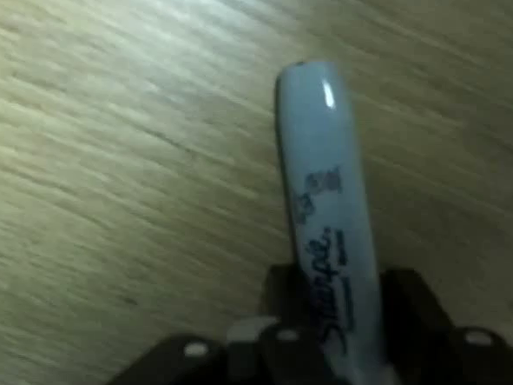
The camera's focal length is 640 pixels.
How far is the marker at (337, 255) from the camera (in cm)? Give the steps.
Real size ≈ 2.1 cm
Edges: (295, 263), (374, 250)
Apparent size = √((374 − 295)² + (263 − 250)²) = 80 px
Distance from the camera = focal length × real size ÷ apparent size = 640 × 2.1 ÷ 80 = 16.8 cm
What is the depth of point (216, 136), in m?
0.17
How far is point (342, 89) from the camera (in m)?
0.16
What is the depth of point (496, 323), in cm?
13.7
